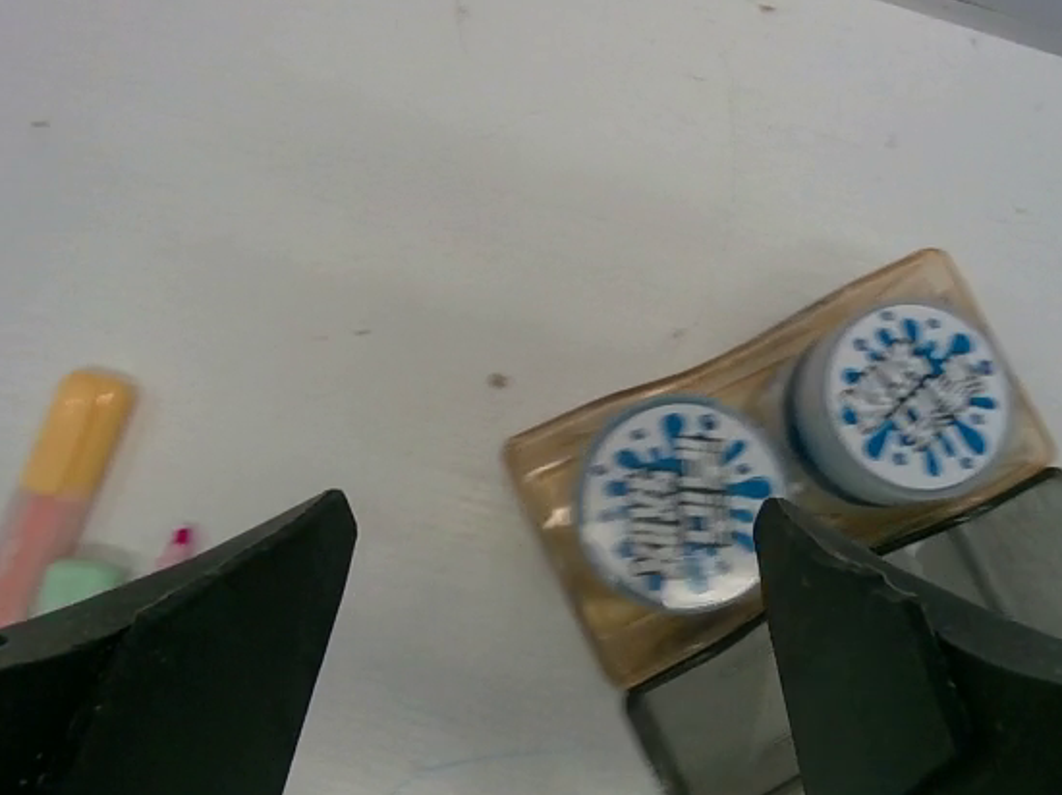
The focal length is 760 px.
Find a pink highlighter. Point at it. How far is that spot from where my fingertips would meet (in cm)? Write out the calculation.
Where the fingertips would meet: pixel (551, 516), depth ≈ 14.9 cm
Pink highlighter: pixel (66, 467), depth ≈ 26.1 cm
Ahead = object depth − fingertip depth = 26.1 − 14.9 = 11.2 cm
Right of the fingertips ≈ -17.4 cm
Down from the fingertips ≈ -0.4 cm
Straight-line distance = √(ahead² + right² + down²) = √(11.2² + (-17.4)² + (-0.4)²) = 20.7 cm
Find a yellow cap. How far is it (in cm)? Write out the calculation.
Pixel: (91, 406)
Edge pixels: (55, 493), (105, 373)
Size in pixels = √((105 − 55)² + (493 − 373)²) = 130 px
Real size ≈ 4.5 cm
Depth = focal length × real size / size in pixels = 760 × 4.5 / 130 = 26.3 cm
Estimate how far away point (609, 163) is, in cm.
31.3
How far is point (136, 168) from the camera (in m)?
0.29
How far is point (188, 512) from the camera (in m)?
0.28
